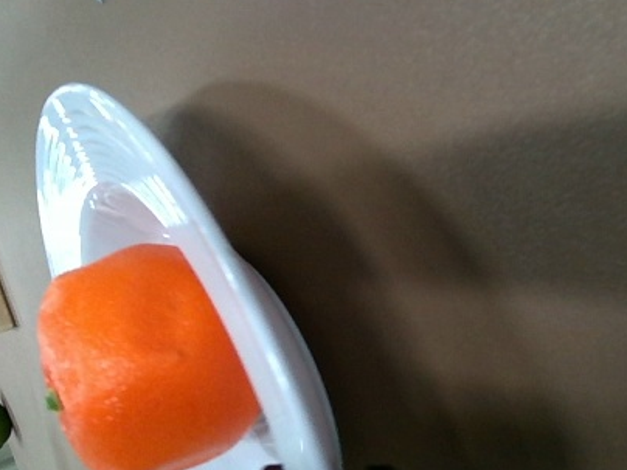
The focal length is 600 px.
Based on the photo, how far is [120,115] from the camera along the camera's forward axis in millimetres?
151

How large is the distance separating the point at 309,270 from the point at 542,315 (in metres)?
0.074

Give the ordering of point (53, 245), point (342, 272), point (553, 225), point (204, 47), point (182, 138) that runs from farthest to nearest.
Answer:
1. point (53, 245)
2. point (182, 138)
3. point (204, 47)
4. point (342, 272)
5. point (553, 225)

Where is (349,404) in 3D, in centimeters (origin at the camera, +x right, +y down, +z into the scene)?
(1.1, 4.9, 17.1)

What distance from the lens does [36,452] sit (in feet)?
2.677

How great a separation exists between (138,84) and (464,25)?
15.0cm

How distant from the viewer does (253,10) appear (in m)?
0.161

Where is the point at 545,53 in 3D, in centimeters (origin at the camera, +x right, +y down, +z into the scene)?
(3.9, -3.0, 9.9)

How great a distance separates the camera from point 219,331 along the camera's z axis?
0.539 ft

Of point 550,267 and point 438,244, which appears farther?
point 438,244

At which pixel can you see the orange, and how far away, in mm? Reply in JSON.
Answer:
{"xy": [143, 362], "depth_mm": 159}

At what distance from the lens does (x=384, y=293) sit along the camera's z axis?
0.148 metres

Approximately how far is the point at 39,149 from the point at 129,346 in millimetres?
97

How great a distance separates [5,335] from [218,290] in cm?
68.1

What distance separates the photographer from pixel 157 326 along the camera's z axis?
0.532 feet

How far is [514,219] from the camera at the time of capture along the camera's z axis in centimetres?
11.2

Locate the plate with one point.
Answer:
(138, 166)

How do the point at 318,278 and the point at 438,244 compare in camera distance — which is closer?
the point at 438,244

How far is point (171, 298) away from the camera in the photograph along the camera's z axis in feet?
0.543
